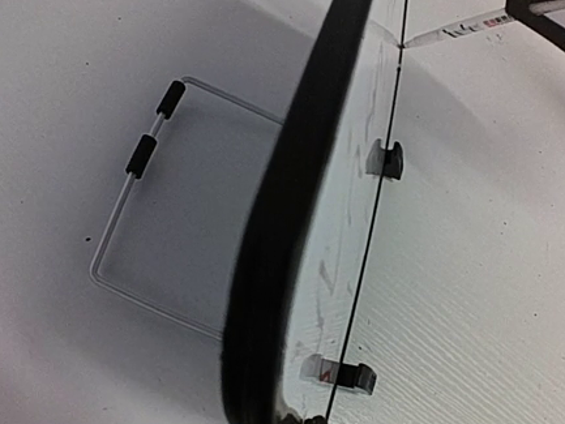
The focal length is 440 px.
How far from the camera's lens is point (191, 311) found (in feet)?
0.80

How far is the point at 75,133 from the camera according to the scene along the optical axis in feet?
0.88

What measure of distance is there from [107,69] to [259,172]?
137 mm

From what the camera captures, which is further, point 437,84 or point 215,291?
point 437,84

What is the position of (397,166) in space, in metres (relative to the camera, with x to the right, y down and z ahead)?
(0.083, -0.033, 0.311)

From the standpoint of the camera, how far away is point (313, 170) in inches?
1.82

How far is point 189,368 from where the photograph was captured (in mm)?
228

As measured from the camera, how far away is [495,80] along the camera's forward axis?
0.43 metres

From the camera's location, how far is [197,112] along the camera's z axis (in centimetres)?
30.1

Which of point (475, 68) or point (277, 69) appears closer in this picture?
point (277, 69)

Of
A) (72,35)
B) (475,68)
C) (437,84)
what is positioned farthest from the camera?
(475,68)

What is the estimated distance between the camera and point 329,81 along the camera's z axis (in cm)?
5.1

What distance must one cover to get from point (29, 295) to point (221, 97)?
0.615 ft

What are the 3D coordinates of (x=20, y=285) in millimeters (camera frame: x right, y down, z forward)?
(-149, 42, 220)

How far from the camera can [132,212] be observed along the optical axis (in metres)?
0.26

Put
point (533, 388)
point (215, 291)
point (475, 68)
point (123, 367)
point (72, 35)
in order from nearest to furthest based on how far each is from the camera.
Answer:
point (123, 367), point (215, 291), point (533, 388), point (72, 35), point (475, 68)

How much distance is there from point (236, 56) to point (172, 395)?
250 mm

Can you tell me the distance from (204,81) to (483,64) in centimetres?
30.7

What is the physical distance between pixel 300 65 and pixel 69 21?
195 millimetres

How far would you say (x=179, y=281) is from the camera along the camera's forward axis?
24.8cm

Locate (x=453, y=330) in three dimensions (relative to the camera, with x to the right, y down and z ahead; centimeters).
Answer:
(11.7, 8.2, 28.2)

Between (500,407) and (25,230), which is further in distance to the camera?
(500,407)

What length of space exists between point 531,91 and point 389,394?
38.3 cm
